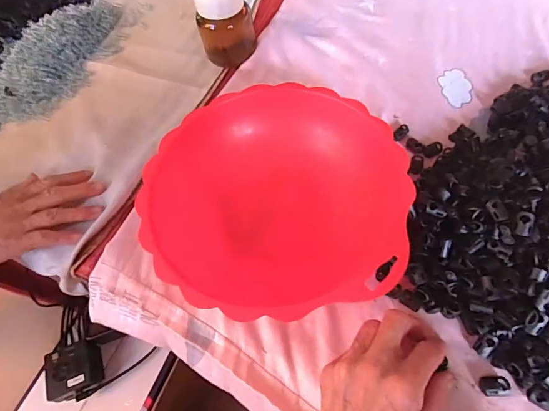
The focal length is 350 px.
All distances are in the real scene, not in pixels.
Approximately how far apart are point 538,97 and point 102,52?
0.606 meters

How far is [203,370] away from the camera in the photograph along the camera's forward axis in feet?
1.099

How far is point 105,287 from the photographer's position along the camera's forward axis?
0.368 metres

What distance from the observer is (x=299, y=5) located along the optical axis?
0.561 m

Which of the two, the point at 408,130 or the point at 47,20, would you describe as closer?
the point at 408,130

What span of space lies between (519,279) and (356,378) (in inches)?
6.16

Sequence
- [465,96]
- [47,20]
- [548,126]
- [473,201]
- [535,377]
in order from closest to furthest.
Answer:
[535,377], [473,201], [548,126], [465,96], [47,20]

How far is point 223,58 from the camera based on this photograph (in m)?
0.512

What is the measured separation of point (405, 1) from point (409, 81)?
0.599 ft

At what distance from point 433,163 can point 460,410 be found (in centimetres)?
23.7

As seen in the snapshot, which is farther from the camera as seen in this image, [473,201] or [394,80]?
[394,80]

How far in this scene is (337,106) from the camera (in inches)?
14.15

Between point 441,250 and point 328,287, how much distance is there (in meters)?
0.119

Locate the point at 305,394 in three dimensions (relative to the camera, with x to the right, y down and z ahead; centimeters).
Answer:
(2.6, 16.1, 30.2)

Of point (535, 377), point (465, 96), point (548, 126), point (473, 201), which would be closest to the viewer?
point (535, 377)

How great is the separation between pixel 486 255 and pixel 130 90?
491 millimetres

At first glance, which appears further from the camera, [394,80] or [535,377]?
[394,80]

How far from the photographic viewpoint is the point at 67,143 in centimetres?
47.3

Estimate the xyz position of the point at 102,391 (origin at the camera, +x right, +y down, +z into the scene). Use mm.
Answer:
(-298, 321, 624)

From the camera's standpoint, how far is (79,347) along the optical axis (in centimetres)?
62.2

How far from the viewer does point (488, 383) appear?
10.96 inches

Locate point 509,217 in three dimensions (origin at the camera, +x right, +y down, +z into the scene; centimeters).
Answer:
(20.3, 1.1, 30.0)

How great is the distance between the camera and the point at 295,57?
1.663 feet
